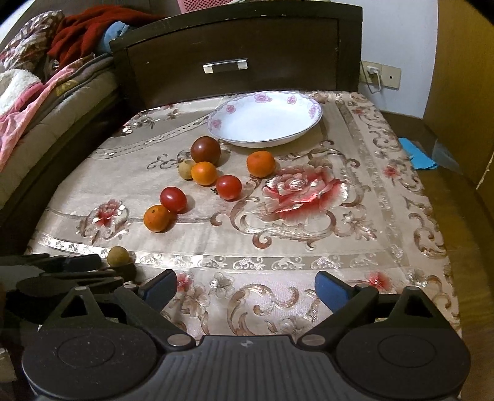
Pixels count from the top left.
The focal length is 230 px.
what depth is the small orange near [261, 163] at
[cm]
~26.2 centimetres.
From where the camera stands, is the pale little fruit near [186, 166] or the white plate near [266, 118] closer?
The pale little fruit.
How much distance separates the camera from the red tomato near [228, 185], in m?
~0.250 metres.
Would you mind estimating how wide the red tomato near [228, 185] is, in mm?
~29 millimetres.
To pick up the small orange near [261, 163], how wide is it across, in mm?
~33 millimetres.
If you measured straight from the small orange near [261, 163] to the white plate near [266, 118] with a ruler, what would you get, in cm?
~14.3 centimetres.
